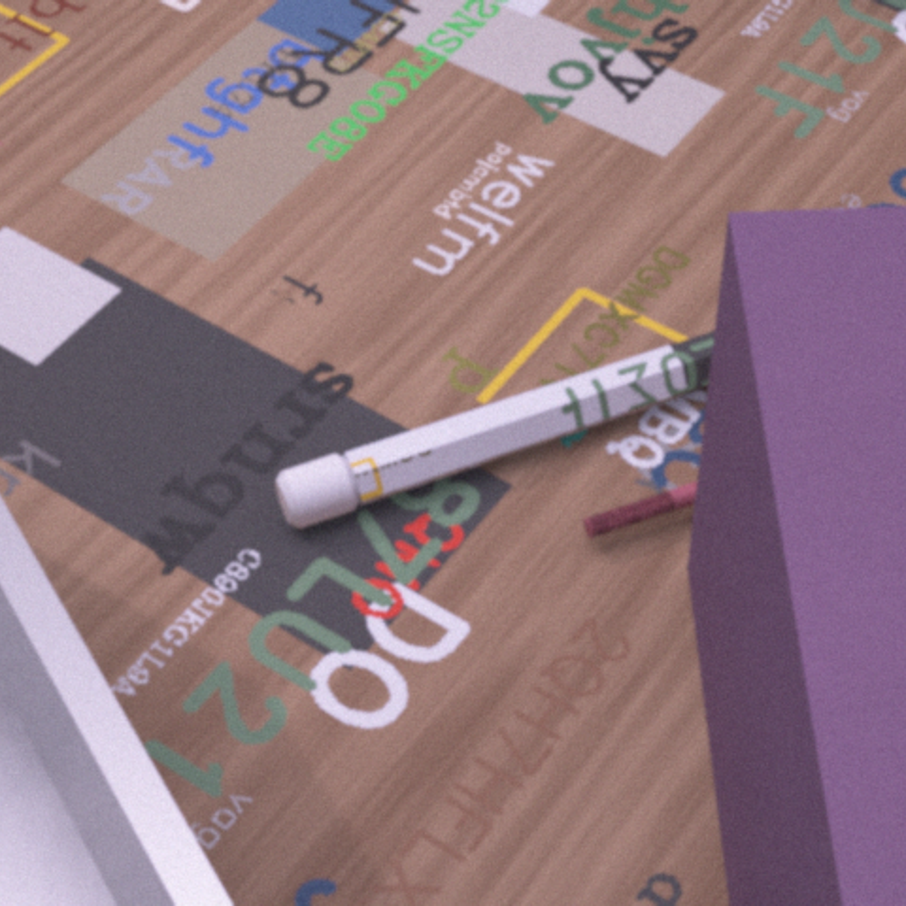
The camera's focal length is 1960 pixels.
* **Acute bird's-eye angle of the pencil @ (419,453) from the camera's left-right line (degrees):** 23
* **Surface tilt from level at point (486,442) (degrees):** 59
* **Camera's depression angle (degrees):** 51
